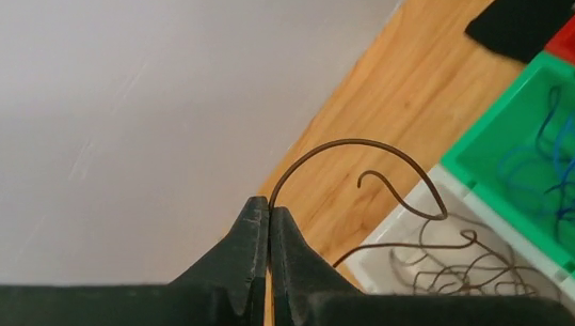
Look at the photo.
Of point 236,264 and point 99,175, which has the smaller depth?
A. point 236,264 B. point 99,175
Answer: A.
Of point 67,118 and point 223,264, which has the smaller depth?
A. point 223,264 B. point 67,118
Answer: A.
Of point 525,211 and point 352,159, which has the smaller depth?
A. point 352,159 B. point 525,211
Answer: B.
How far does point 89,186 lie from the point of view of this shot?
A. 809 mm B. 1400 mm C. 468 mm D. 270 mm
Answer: C.
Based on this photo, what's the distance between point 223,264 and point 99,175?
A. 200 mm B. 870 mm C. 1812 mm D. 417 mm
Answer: D.
